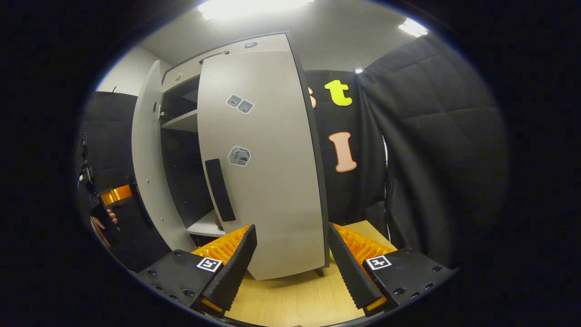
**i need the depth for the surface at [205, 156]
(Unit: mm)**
280

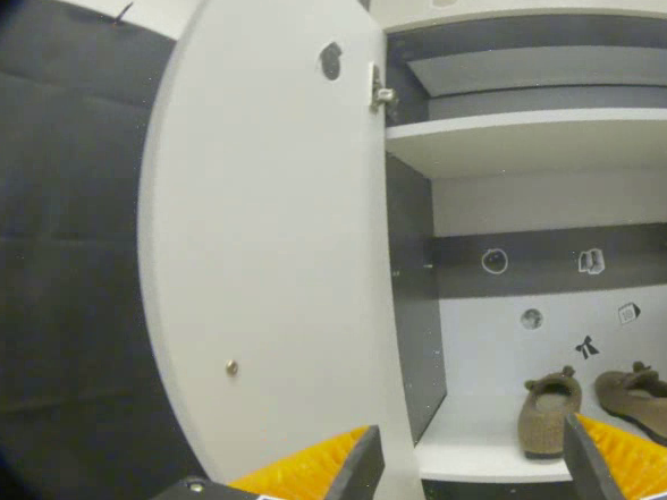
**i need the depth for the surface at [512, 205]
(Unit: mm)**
569

